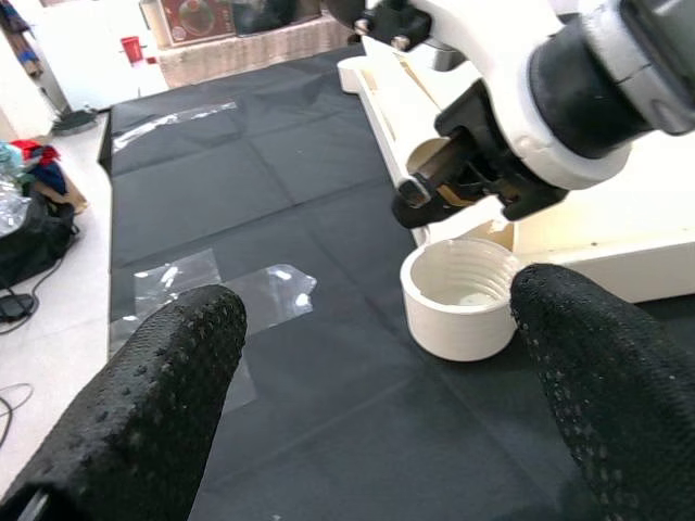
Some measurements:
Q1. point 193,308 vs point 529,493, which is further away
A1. Ranking point 193,308 and point 529,493 by depth, the farther comes out as point 529,493.

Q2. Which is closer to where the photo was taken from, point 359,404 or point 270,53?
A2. In the comparison between point 359,404 and point 270,53, the closer to the camera is point 359,404.

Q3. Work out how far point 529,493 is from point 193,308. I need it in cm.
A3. The Euclidean distance from point 529,493 to point 193,308 measures 16cm.

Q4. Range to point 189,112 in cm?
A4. The camera sees point 189,112 at a depth of 66cm.

